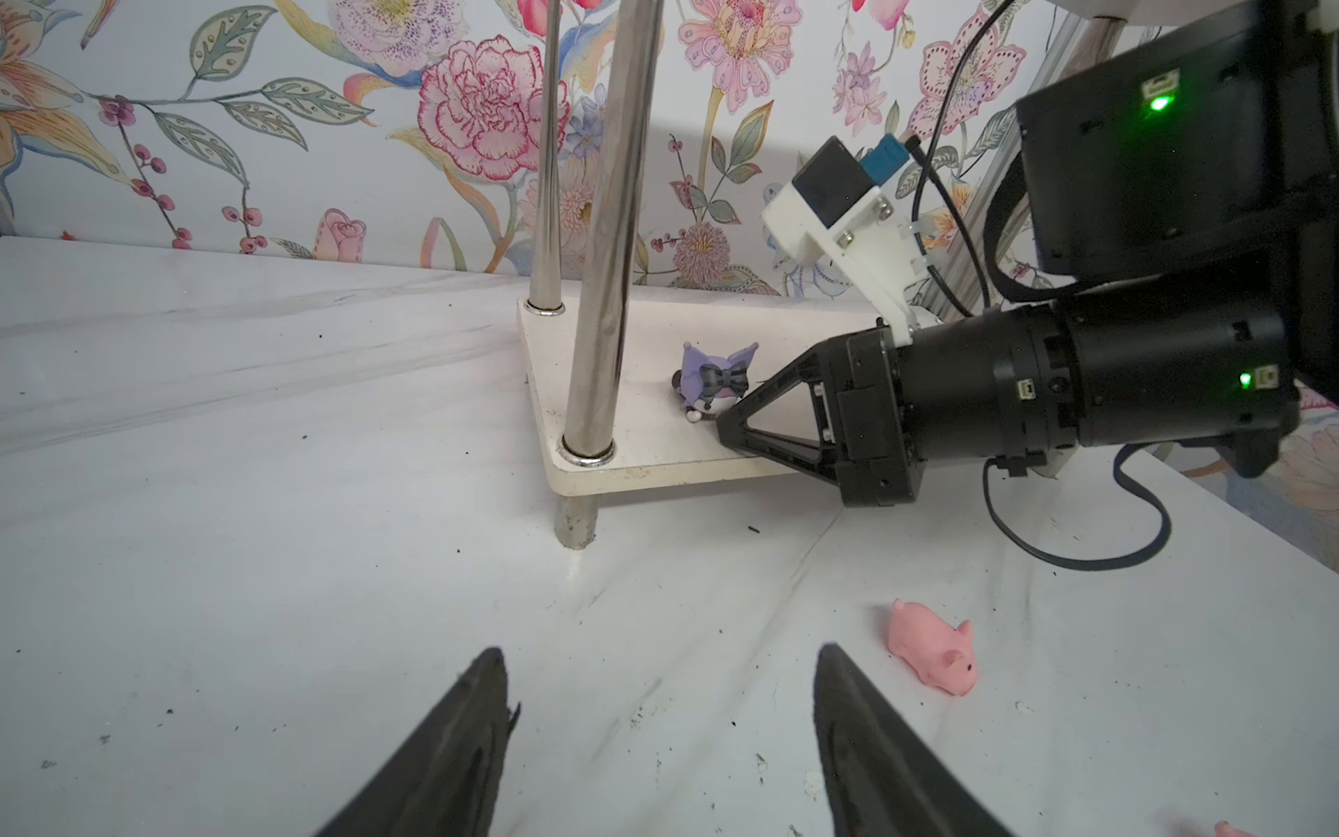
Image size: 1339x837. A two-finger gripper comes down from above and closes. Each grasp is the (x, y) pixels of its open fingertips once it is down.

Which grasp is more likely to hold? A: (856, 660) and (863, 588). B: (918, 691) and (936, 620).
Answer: B

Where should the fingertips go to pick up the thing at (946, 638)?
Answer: [[865, 628], [988, 685]]

